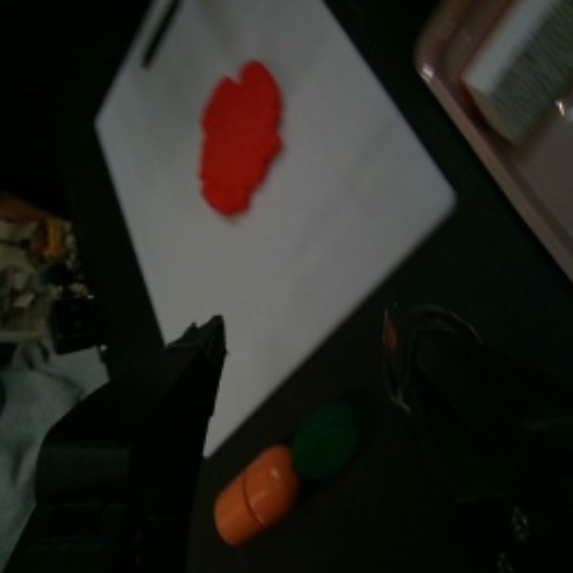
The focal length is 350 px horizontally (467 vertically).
<question>Could you work out the distance between the spot at pixel [424, 72] and the spot at pixel [383, 195] in millimeters? A rough figure will do. Number only.</question>
<answer>65</answer>
<question>At what distance from the camera does the spot at pixel [424, 72] appear in millimeters? A rough figure will do. Number only.</question>
<answer>231</answer>
<question>Between the white board at [314, 202] and the spot at pixel [227, 68], how far is it in millimeters? A rough figure will do. Number only.</question>
<answer>156</answer>
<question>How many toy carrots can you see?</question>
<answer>There is one toy carrot.</answer>
<question>camera to the white board at [314, 202] distance pls
Report lengths in millimeters. A rough figure will do. Number only.</question>
<answer>286</answer>
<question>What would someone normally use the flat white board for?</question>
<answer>Cutting and preparing food</answer>
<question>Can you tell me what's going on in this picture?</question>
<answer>A dim view between two dark gripper fingers shows a white board with a flattened red piece on it, an orange toy carrot with a green top beside it, and part of a pinkish tray on a dark surface.</answer>
